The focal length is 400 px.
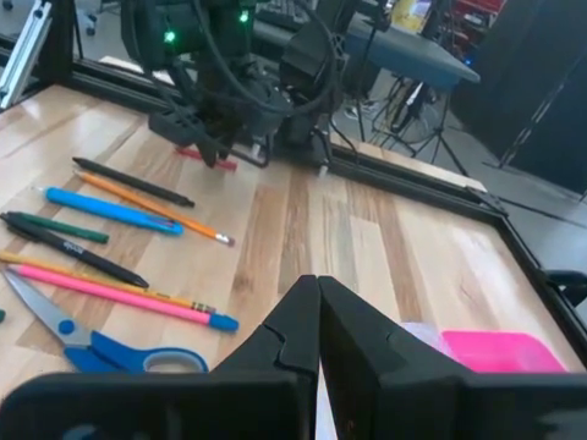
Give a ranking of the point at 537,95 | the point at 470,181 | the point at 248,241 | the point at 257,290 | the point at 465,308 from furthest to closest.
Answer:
the point at 537,95 > the point at 470,181 > the point at 465,308 > the point at 248,241 > the point at 257,290

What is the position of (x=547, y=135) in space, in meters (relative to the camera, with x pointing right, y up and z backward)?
(2.252, 0.755, -3.606)

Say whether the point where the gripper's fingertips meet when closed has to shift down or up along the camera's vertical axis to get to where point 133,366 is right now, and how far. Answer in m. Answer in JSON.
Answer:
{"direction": "down", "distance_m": 0.080}

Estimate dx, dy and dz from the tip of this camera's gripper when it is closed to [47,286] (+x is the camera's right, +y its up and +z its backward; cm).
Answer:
(-19.8, -3.3, -19.2)

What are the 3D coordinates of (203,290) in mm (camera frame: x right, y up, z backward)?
(-80, -63, -352)

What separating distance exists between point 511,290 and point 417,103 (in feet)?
9.42

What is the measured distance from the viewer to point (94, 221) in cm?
37.4

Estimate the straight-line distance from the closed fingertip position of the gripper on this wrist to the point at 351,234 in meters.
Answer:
0.40

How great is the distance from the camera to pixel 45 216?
1.168ft

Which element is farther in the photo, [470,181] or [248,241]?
[470,181]

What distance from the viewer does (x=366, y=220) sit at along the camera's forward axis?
544 mm

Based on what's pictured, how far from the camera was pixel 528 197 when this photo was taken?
3.48m

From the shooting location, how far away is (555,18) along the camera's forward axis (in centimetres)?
347.1

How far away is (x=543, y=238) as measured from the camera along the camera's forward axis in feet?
9.60

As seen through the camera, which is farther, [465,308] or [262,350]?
[465,308]

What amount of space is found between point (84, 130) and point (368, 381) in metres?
0.53

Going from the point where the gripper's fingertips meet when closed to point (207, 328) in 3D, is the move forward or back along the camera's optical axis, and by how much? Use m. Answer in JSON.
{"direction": "forward", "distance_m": 0.213}

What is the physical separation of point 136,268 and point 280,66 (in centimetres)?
33.3

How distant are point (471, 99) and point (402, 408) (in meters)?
4.80

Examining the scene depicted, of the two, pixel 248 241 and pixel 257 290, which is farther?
pixel 248 241

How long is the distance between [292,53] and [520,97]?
12.886ft

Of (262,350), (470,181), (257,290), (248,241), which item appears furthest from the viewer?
(470,181)

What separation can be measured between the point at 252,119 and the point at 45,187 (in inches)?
8.76

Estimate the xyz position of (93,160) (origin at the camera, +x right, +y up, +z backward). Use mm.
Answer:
(-230, 68, -449)

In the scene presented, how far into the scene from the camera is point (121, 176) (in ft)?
1.42

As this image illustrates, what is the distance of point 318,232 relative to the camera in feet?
1.59

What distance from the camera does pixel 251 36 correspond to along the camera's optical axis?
40.7 cm
